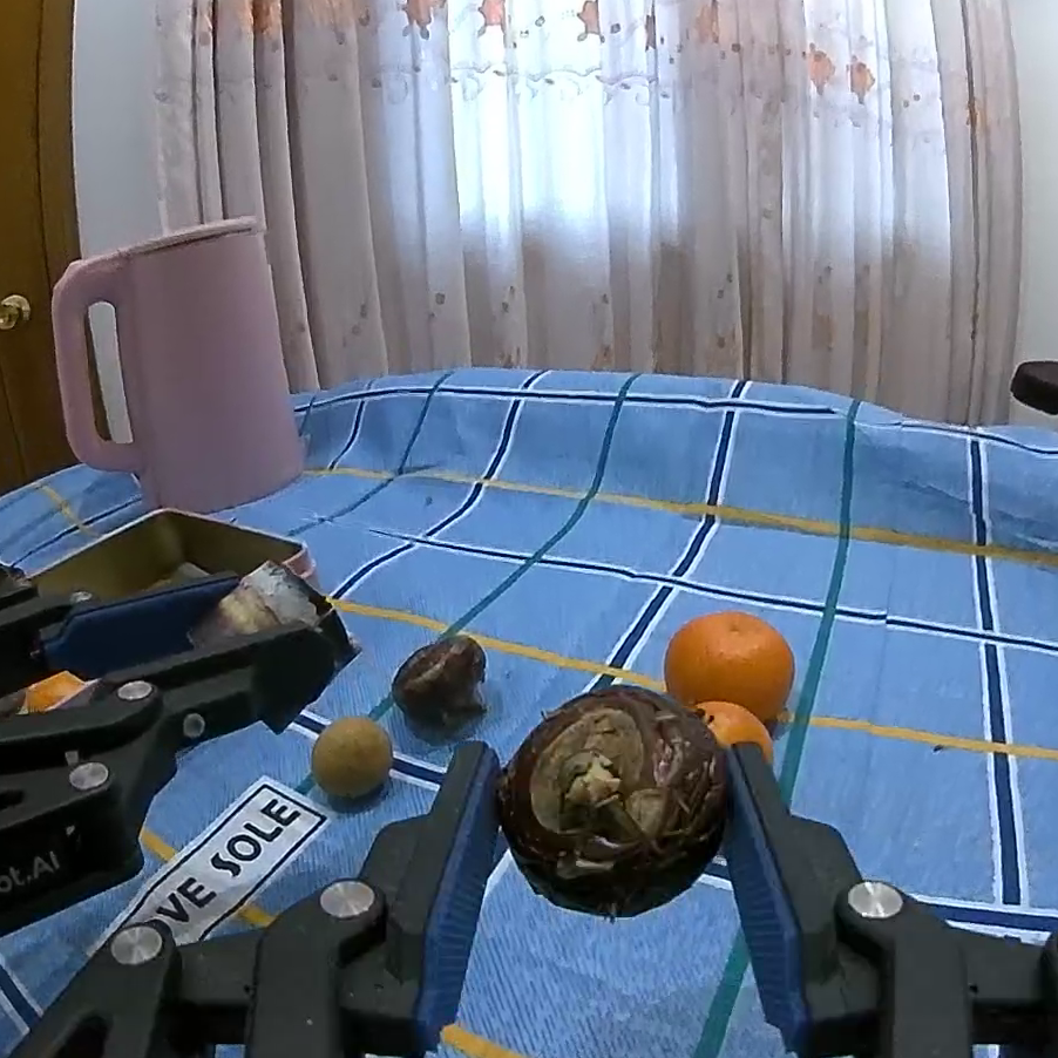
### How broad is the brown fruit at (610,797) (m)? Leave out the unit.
0.036

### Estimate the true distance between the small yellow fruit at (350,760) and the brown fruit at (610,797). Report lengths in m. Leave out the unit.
0.150

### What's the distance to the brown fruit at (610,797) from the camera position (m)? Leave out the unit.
0.100

